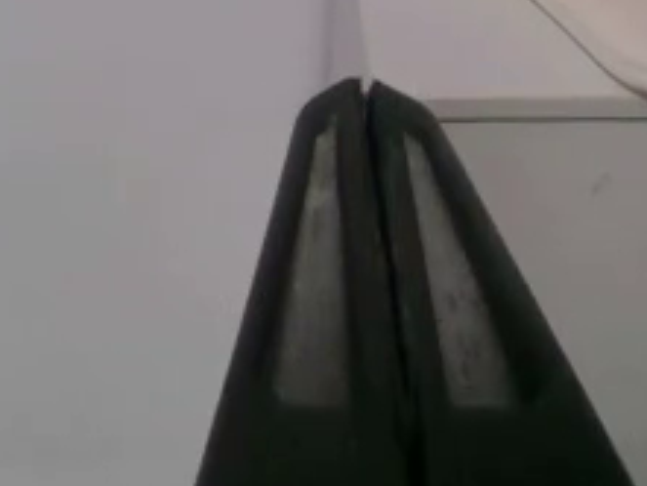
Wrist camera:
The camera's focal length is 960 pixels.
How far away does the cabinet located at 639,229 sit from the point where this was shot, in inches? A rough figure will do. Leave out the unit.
13

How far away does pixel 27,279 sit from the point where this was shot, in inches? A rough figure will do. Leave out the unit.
24

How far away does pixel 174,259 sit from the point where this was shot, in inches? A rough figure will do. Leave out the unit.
24

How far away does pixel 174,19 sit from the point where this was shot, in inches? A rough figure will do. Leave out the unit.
20

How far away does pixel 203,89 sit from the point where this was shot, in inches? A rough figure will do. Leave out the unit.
21

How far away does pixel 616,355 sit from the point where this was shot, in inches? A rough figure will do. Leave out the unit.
15

